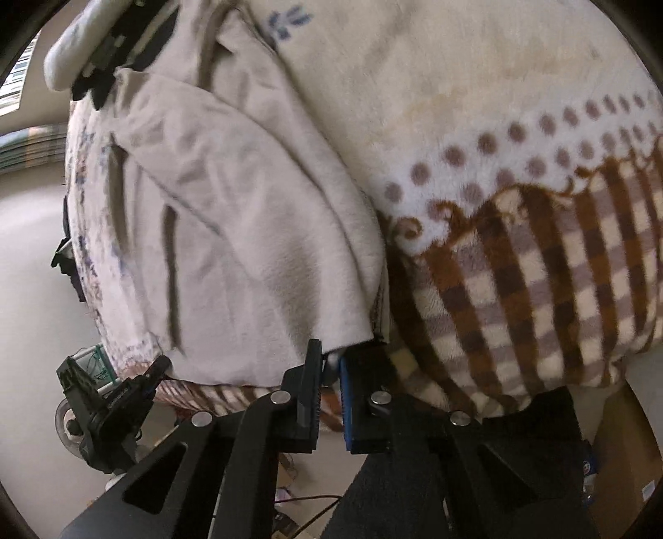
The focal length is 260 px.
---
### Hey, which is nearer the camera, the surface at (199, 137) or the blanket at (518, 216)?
the blanket at (518, 216)

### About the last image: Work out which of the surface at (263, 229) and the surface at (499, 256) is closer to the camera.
the surface at (499, 256)

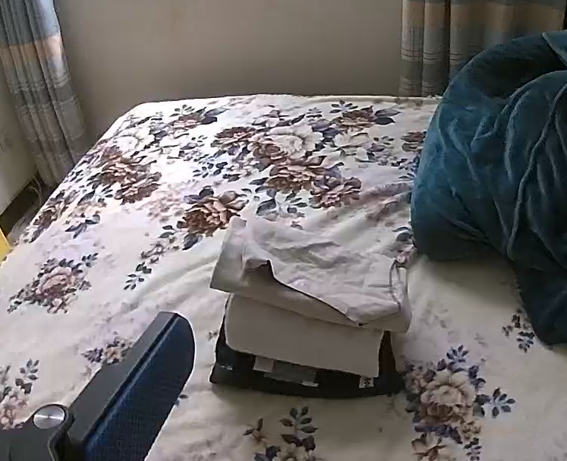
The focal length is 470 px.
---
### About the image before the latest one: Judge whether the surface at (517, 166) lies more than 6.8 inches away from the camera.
no

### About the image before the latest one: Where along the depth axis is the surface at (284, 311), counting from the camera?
about 5.1 inches

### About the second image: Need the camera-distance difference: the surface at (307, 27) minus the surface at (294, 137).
about 10.6 inches

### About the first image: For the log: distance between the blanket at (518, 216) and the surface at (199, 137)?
about 7.8 inches

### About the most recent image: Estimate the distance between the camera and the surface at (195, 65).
about 72.3 inches

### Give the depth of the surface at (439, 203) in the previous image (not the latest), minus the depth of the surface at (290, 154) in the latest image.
-46.6 inches

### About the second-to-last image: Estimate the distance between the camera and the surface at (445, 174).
about 4.0 inches

